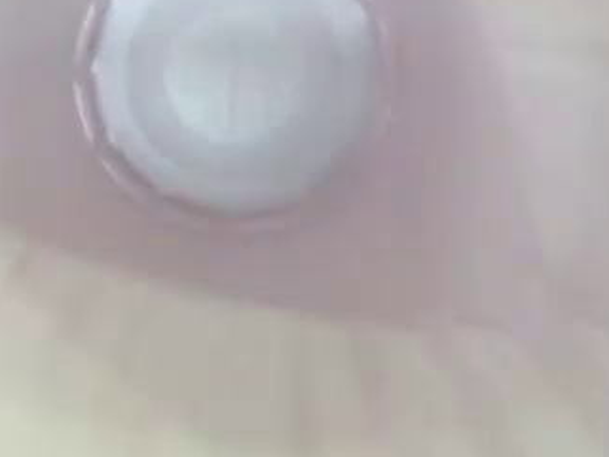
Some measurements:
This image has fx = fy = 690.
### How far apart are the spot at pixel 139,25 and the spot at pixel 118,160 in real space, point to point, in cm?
2.9 centimetres

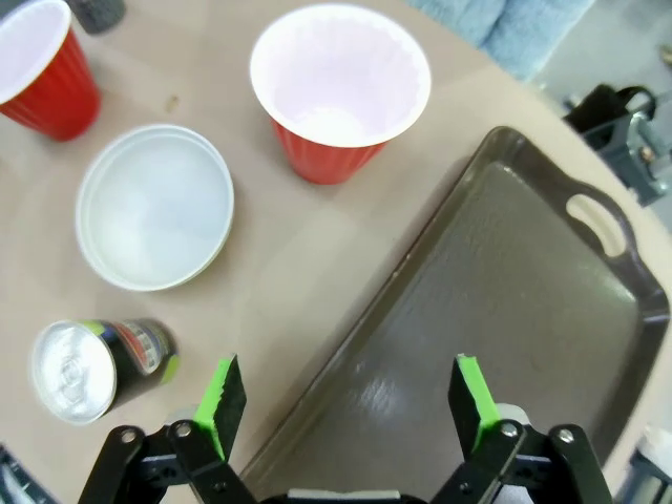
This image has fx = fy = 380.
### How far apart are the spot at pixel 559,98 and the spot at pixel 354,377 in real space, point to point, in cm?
175.1 centimetres

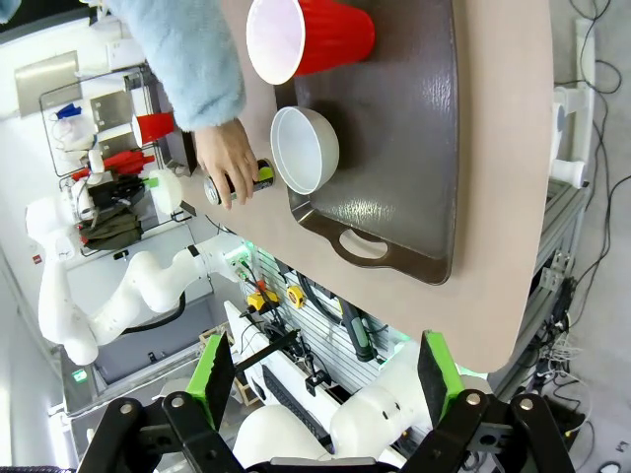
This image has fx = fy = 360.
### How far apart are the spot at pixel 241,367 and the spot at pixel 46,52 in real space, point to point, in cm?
402.3 centimetres

